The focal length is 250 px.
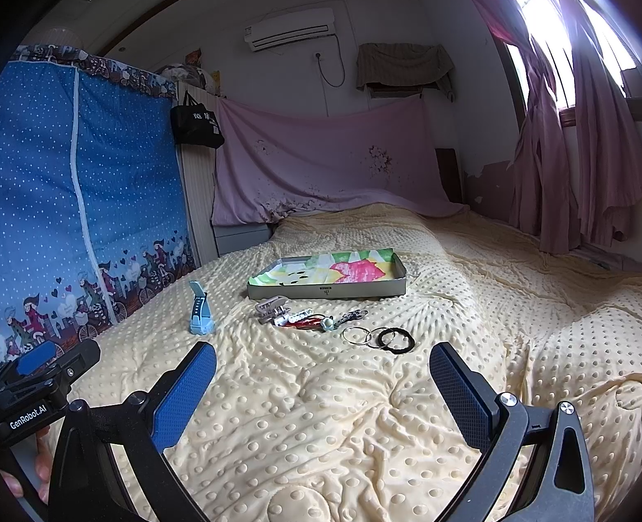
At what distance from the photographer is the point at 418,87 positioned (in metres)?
1.593

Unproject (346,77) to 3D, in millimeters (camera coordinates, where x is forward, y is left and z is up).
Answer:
(1673, -208, 1514)

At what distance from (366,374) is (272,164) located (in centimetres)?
176.7

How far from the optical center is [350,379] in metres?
0.272

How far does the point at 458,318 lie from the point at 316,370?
24.8cm

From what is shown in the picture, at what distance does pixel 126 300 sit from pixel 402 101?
7.293 ft

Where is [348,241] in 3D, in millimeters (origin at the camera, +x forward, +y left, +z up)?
(1013, -112, 80)

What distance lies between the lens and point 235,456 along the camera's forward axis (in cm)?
17.9

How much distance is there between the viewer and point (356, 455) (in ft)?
0.583

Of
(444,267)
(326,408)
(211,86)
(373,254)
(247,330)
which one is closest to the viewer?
(326,408)

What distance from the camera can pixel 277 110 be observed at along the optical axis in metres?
1.822

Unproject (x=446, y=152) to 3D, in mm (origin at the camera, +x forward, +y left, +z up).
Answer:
(1689, -986, 868)

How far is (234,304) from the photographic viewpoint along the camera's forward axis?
52.6 centimetres

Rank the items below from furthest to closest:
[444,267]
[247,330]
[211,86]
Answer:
[211,86], [444,267], [247,330]

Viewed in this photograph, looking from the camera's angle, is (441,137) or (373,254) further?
(441,137)

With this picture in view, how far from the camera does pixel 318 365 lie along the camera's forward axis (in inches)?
12.00

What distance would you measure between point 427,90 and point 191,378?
2287mm

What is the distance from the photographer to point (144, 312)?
1.648 ft

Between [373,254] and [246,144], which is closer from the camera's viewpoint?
[373,254]

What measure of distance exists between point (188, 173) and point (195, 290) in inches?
52.95

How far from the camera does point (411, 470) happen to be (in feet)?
0.488

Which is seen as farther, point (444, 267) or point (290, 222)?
point (290, 222)

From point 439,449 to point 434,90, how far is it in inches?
89.32
